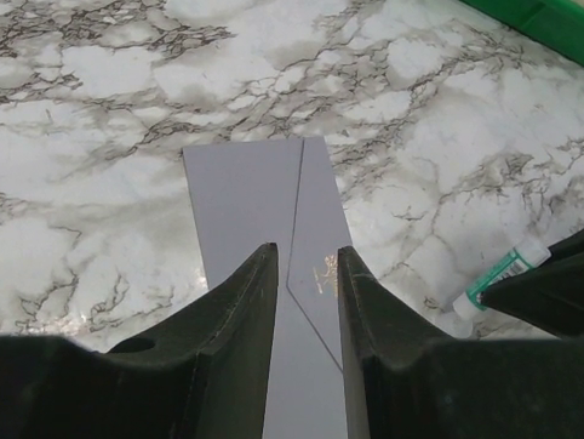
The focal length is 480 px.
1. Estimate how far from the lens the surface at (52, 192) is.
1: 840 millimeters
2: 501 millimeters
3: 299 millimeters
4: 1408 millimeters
3
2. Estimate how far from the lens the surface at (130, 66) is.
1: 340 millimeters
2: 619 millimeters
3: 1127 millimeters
1
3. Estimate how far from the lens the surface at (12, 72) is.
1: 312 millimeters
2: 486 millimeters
1
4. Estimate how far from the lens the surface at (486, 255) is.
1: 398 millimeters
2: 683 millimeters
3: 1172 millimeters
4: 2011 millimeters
1
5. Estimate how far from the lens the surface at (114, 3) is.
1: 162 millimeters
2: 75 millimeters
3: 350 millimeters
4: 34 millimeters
3
